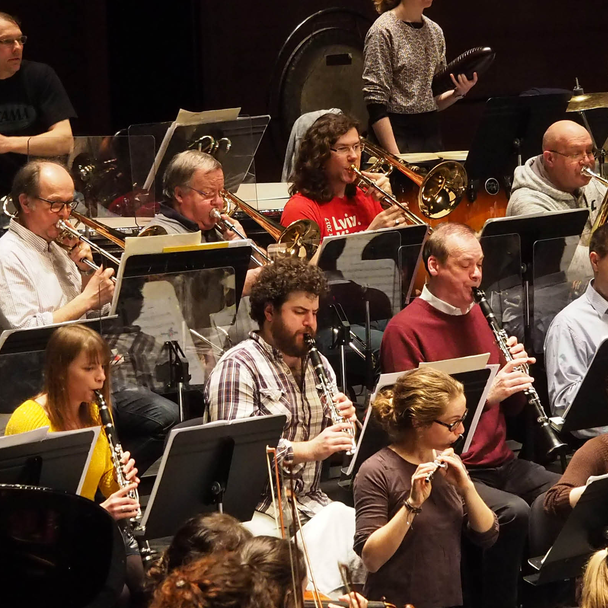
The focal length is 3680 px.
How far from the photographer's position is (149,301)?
1171 centimetres

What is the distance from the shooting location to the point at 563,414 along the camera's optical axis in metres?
11.6

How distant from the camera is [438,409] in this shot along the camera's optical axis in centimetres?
959

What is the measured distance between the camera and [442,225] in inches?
463

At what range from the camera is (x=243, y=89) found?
20893 millimetres

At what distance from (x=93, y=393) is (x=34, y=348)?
1.77 ft

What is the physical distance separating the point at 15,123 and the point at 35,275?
120 inches

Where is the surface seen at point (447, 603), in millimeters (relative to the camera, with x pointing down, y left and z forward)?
(788, -378, 9678)

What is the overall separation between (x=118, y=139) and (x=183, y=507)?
17.4ft

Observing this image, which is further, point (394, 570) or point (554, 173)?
point (554, 173)

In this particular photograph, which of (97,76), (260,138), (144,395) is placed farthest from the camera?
(97,76)

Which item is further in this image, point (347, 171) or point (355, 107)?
point (355, 107)

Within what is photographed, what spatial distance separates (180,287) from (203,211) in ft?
6.02

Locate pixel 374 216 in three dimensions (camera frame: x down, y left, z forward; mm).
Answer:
(-332, -266, 13911)

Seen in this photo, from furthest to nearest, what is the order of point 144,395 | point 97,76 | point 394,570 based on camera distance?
point 97,76 → point 144,395 → point 394,570

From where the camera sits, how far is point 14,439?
9.22 meters

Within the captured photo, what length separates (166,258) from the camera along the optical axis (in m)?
11.7

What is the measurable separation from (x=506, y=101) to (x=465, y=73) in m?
1.27

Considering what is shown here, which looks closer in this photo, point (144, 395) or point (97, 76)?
point (144, 395)

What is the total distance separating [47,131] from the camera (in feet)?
49.5

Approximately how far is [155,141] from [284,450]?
4.90 metres

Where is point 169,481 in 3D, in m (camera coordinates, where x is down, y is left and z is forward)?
(0.46, 0.35, 9.52)

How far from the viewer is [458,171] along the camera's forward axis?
14.7 metres
